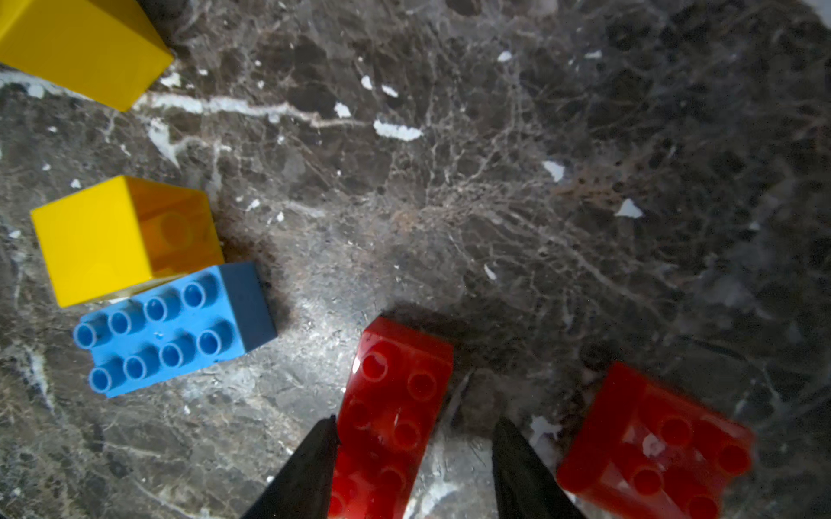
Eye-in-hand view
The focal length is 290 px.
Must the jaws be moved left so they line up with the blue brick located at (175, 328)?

Yes.

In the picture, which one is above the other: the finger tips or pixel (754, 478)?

The finger tips appear above pixel (754, 478) in the picture.

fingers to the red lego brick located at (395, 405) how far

About 0.011 meters from the red lego brick located at (395, 405).

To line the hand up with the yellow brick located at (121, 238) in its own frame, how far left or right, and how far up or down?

The sideways and vertical offset from the gripper's axis to the yellow brick located at (121, 238) is 0.092 meters to the left and 0.054 meters up.

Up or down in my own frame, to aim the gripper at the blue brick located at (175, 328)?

To aim directly at the blue brick located at (175, 328), the end effector must shift, in its own frame, up.

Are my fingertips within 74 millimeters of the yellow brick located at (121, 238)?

No.

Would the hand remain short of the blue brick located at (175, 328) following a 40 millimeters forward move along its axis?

No.

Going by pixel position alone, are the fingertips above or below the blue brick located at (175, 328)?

The fingertips appear below the blue brick located at (175, 328) in the picture.

